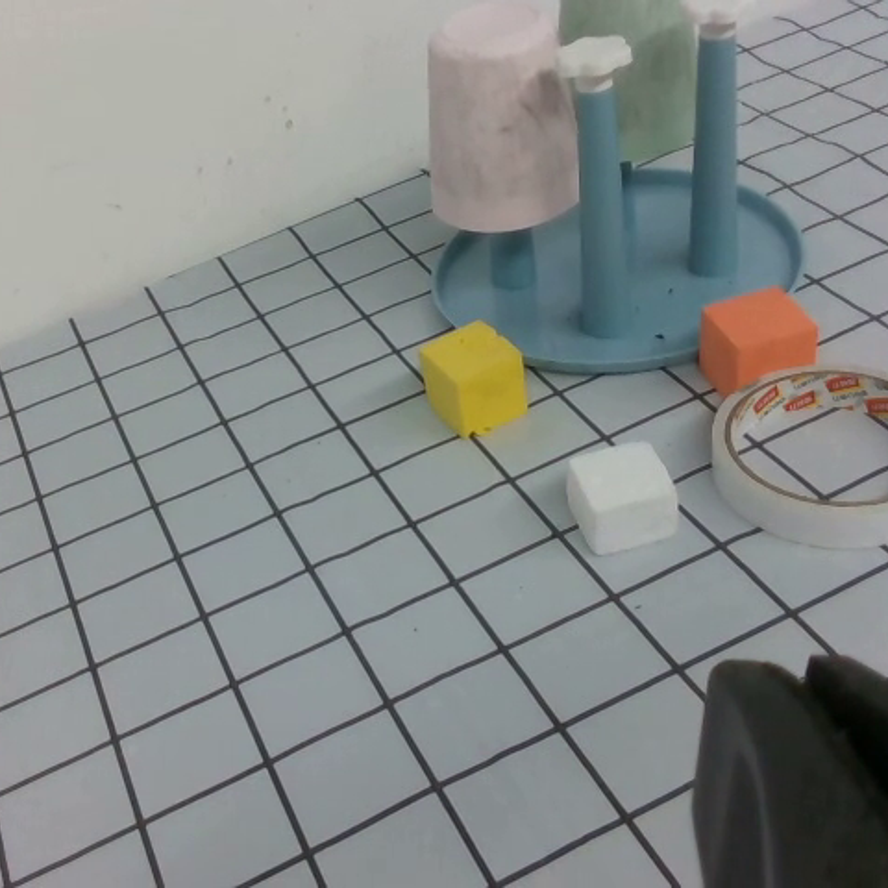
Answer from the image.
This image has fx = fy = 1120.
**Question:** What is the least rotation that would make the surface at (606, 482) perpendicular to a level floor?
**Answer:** 87 degrees

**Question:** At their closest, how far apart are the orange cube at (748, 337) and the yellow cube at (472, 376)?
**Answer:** 8 cm

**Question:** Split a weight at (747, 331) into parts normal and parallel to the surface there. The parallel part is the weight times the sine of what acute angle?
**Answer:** 4 degrees

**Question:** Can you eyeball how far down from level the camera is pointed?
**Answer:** 39 degrees

